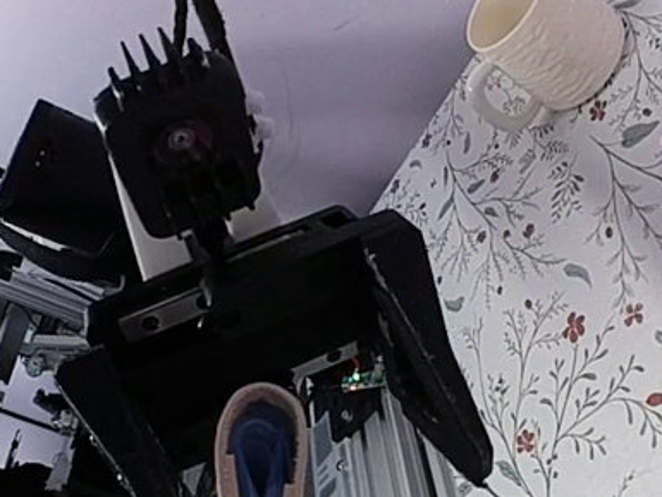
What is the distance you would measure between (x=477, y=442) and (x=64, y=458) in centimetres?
384.4

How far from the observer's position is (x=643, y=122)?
1.151 ft

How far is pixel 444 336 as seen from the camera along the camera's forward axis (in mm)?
164

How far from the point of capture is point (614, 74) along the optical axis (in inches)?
15.41

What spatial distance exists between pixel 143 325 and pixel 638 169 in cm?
31.6

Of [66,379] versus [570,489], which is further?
[570,489]

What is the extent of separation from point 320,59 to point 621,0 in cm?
35.0

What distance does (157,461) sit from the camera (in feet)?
0.475

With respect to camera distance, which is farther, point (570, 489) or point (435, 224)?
point (435, 224)

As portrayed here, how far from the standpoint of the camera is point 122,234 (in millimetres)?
236

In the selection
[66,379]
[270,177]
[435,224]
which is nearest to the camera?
[66,379]

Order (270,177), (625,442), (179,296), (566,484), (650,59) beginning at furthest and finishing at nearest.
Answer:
(270,177) → (650,59) → (566,484) → (625,442) → (179,296)

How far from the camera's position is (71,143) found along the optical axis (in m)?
0.220

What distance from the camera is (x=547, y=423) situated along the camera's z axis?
13.16 inches

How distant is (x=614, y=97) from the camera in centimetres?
38.5

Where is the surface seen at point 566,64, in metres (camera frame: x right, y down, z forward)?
(0.171, -0.132, 0.387)

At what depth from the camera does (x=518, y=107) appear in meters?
0.493

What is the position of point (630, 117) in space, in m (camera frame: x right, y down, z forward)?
(0.207, -0.092, 0.365)

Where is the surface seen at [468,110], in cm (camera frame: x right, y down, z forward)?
(13.9, -13.8, 57.0)

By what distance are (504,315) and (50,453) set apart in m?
3.833

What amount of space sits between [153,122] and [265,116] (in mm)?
566

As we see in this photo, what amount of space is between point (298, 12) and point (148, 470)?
0.580 meters
